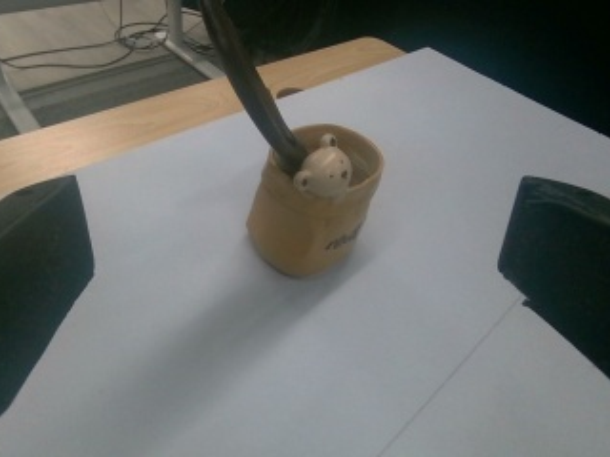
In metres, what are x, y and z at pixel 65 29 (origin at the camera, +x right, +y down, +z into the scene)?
(-1.062, -0.886, 1.739)

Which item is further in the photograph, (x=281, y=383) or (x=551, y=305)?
(x=281, y=383)

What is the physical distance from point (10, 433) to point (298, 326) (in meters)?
0.164

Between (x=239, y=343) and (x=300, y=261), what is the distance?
6.6cm

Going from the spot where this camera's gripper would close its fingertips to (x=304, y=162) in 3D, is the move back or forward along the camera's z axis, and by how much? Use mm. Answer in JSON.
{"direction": "forward", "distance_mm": 121}

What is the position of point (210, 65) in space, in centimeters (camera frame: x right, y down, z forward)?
(-39.4, -67.8, 168.9)

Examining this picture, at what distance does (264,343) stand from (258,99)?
0.147 m

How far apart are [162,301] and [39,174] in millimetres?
186

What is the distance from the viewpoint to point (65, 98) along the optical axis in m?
1.399

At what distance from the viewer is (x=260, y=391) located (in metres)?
0.233

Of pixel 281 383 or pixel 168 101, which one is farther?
pixel 168 101

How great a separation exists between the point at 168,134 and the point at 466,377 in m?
0.337

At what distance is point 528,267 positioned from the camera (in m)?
0.084

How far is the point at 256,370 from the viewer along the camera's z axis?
0.790 feet

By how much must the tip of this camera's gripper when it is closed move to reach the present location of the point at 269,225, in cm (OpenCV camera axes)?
(-1.9, 0.3, 16.3)

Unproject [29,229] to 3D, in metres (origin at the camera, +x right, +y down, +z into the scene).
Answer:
(-0.045, 0.000, 0.064)

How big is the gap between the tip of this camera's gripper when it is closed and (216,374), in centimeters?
16.1

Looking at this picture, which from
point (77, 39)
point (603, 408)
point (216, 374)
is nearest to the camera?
point (216, 374)

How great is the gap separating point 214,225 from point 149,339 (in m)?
0.102

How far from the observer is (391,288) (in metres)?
0.302

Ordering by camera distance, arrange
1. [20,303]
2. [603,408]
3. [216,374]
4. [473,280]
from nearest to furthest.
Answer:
[20,303] → [216,374] → [603,408] → [473,280]

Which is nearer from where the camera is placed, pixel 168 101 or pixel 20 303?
pixel 20 303

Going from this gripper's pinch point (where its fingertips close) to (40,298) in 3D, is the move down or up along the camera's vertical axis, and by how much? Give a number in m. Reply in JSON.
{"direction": "down", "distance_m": 0.016}

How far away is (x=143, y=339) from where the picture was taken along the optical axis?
239 mm

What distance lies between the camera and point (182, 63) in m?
1.708

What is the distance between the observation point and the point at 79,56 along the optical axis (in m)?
1.611

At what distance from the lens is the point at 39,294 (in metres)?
0.066
